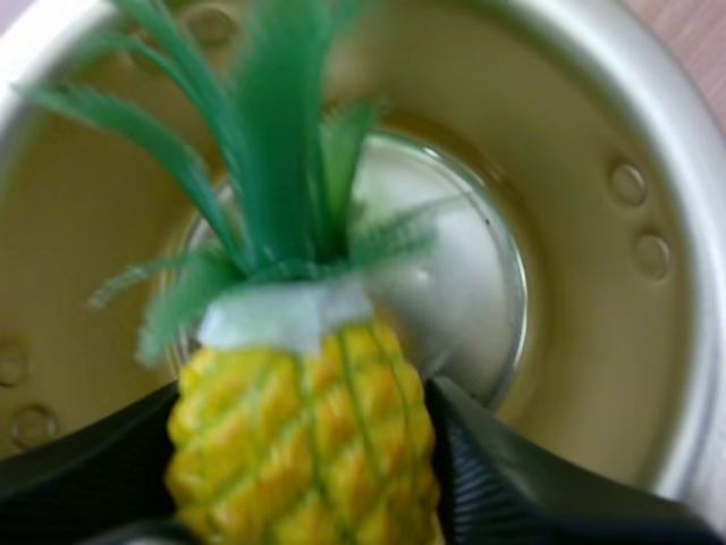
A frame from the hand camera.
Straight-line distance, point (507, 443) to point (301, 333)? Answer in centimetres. Roughly 4.3 cm in a straight line.
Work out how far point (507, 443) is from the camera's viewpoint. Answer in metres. Somewhere near 0.077 m.
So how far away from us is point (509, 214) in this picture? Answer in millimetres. Point (509, 214) sits about 137 mm away.
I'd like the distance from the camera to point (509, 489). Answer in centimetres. Around 6.5 cm.
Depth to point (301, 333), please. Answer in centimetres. Around 8.6 cm.
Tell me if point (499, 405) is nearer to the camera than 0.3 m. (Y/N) Y.
